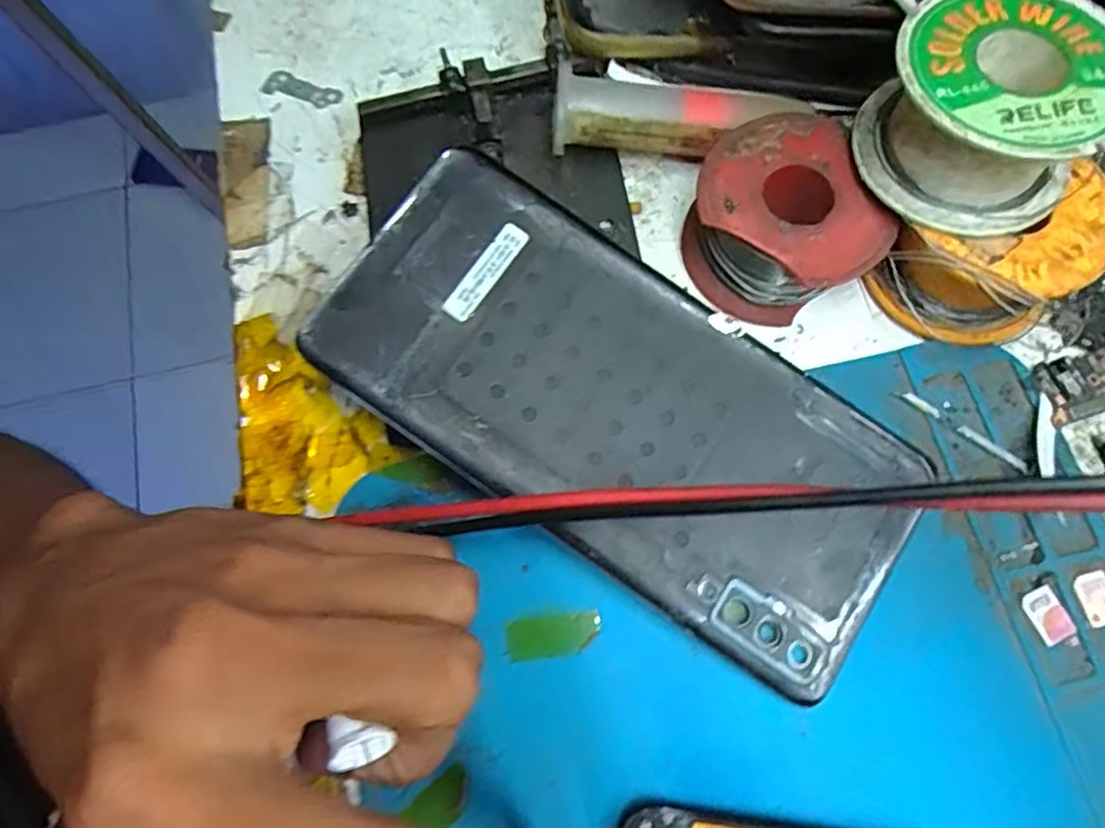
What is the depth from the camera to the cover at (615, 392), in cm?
16.8
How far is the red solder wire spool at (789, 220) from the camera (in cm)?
18.4
